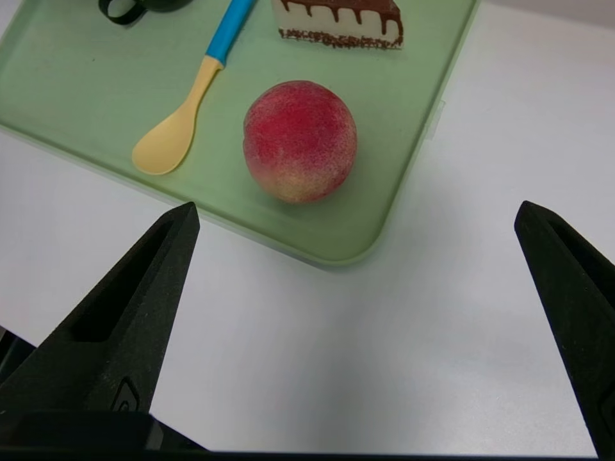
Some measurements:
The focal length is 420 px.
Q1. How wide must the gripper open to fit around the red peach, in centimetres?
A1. 6.8 centimetres

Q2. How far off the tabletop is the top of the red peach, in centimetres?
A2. 7.5 centimetres

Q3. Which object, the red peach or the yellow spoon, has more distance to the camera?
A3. the yellow spoon

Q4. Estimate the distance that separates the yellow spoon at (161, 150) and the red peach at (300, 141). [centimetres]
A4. 14.3 centimetres

